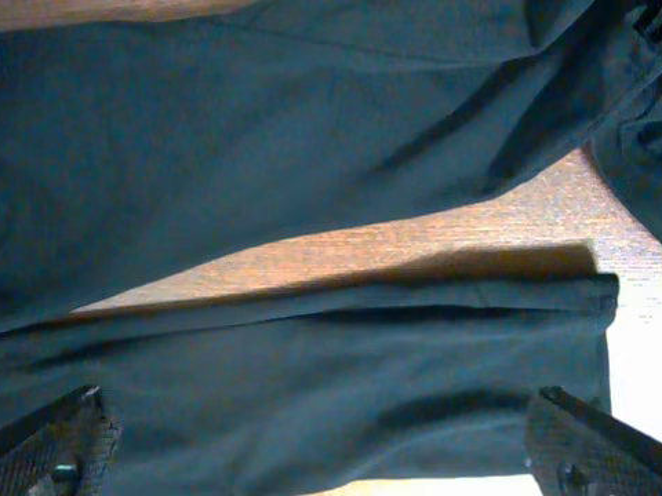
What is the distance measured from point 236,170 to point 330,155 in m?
0.054

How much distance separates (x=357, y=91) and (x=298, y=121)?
3.5cm

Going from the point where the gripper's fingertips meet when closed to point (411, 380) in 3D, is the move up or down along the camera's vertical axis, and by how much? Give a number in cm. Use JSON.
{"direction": "down", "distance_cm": 4.3}

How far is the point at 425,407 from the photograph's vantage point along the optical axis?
0.869 ft

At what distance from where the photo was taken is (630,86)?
0.592ft

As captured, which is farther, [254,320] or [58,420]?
[254,320]

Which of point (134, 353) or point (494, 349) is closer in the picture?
point (494, 349)

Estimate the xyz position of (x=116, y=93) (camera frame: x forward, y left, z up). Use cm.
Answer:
(24.8, 12.1, 8.8)

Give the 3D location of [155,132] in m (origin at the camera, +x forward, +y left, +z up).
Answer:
(0.250, 0.100, 0.065)

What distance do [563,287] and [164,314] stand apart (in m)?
0.230

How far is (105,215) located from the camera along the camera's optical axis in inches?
10.46

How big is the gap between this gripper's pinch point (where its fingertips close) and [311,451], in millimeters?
205

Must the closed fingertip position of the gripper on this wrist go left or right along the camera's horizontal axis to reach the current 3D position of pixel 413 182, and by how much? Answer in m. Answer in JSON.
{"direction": "right", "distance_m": 0.046}

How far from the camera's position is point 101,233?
26.9 cm

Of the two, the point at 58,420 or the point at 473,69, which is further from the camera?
the point at 473,69

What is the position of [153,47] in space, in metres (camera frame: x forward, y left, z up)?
(0.240, 0.097, 0.110)

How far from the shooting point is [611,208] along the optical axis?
233mm

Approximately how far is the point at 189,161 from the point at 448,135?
143mm

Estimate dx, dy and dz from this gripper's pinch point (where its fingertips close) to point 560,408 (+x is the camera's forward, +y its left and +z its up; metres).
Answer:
(-0.010, -0.046, 0.004)

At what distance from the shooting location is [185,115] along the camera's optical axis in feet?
0.808

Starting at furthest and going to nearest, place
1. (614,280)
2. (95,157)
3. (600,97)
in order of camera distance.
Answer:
(95,157)
(614,280)
(600,97)

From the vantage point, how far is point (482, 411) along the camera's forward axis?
0.260 m

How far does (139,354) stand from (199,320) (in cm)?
4.8

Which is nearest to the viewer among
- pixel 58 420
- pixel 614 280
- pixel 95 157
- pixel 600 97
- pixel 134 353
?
pixel 58 420

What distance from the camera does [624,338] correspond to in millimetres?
247

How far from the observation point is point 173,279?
271 mm

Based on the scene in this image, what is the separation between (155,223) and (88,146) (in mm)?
59
